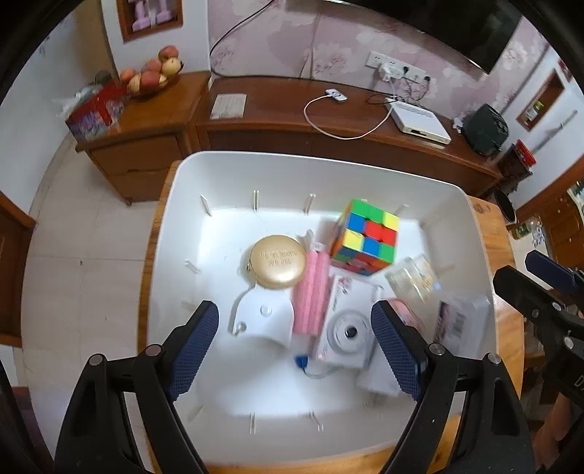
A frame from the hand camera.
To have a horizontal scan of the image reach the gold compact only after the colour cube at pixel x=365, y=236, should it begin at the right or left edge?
right
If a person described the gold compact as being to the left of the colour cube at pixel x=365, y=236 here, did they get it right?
yes
